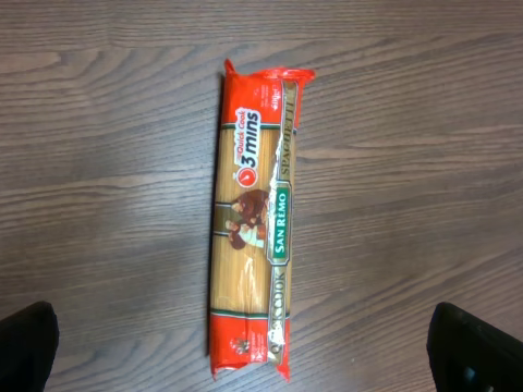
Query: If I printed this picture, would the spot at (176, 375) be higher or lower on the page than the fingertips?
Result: Lower
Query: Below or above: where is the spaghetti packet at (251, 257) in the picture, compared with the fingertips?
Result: Above
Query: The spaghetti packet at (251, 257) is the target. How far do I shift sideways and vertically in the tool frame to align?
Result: 1.4 centimeters to the right; 12.6 centimeters down
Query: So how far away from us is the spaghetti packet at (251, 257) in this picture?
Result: Approximately 33.4 centimeters
